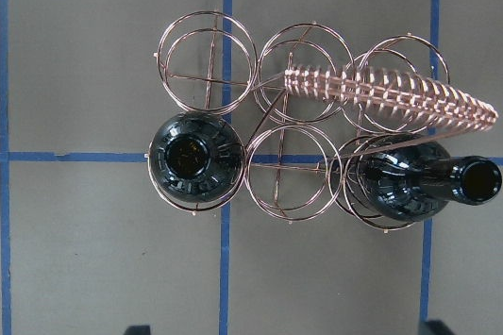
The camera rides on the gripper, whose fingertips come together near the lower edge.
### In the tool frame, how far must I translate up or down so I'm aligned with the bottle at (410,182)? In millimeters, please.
up by 35 millimeters

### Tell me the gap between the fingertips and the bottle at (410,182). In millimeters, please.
199 millimeters

